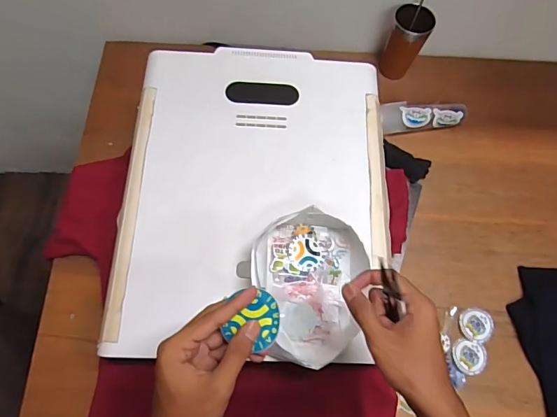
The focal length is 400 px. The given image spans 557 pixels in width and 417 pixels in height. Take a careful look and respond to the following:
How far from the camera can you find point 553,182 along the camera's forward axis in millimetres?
853

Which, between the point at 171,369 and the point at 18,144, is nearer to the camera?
the point at 171,369

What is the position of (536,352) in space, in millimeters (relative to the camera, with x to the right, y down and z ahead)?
(449, 251, 699)

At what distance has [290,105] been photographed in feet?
2.211

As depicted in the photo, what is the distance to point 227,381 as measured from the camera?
0.347 m

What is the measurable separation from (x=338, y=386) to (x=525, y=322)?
0.369m

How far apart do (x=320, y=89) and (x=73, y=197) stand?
0.494m

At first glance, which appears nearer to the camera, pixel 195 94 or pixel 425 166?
pixel 195 94

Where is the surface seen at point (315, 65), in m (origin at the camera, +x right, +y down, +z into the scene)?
(0.065, -0.252, 0.706)

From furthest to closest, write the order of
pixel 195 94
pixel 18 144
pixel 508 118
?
pixel 18 144, pixel 508 118, pixel 195 94

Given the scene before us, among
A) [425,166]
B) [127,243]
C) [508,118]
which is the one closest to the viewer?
[127,243]

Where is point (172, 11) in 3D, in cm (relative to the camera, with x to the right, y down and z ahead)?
(-26.3, -48.9, 99.5)

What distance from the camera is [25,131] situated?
1680 mm

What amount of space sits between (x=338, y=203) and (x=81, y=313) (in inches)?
18.94

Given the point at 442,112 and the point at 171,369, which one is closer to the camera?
the point at 171,369

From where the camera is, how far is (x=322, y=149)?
0.654 m

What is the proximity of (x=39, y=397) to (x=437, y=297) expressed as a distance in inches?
27.49

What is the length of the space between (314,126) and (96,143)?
0.453 m

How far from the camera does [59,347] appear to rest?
0.671 meters

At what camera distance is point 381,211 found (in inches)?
24.28

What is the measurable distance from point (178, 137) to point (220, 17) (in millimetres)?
517

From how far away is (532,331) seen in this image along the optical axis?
705 millimetres

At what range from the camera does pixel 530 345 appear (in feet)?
2.308
